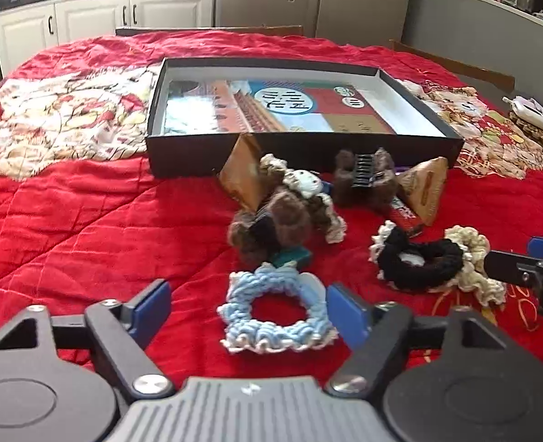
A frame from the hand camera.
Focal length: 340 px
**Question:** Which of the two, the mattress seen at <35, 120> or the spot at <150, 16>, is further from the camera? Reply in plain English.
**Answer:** I don't see the mattress anywhere in the frame.

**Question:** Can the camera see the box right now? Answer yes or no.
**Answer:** yes

